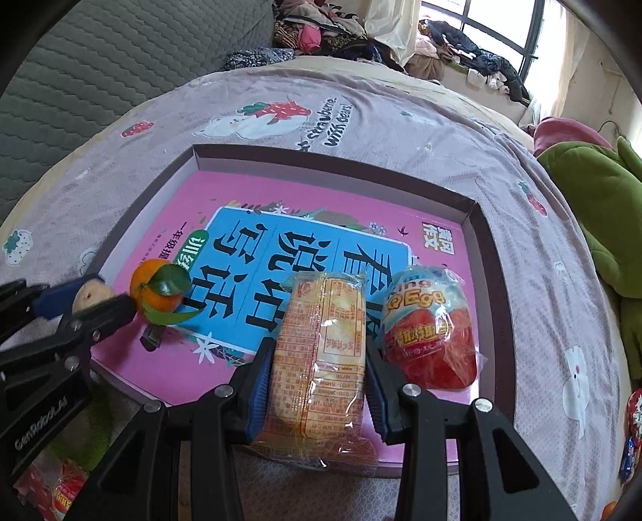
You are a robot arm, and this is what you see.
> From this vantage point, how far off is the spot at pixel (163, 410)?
Around 2.4 inches
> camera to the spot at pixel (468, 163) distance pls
Around 11.5 inches
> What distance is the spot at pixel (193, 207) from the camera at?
Around 7.8 inches
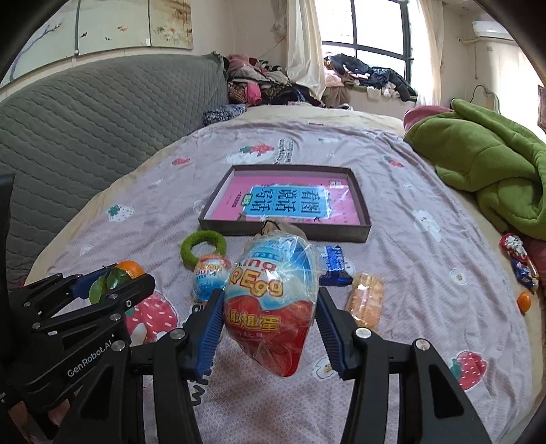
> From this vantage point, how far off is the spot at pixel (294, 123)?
Around 33.7 inches
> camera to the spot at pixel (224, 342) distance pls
Around 8.4 inches
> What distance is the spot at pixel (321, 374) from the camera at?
Around 6.8 inches
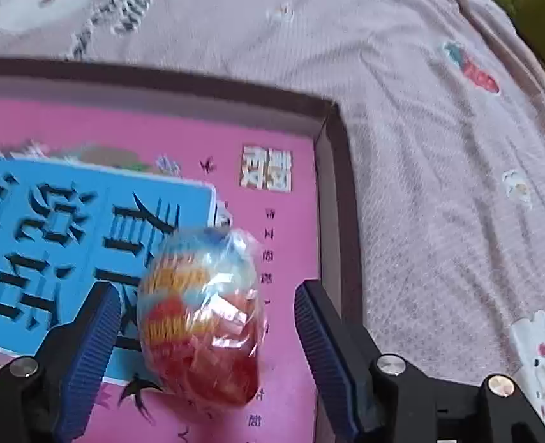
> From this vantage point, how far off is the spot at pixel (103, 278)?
Around 6.9 inches
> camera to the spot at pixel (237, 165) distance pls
Around 8.9 inches
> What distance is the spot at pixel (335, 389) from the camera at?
Around 3.1 inches
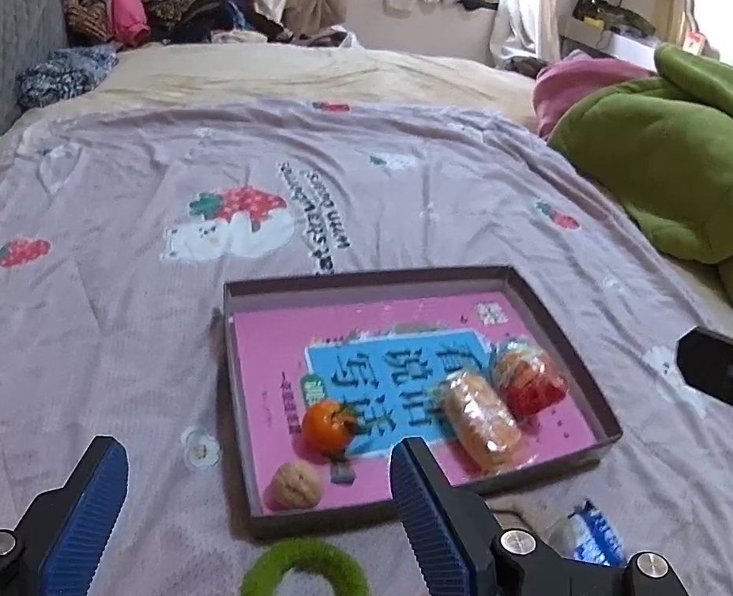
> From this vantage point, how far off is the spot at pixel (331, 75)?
Around 46.3 inches
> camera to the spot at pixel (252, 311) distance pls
Around 17.1 inches
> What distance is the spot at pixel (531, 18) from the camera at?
Around 95.8 inches
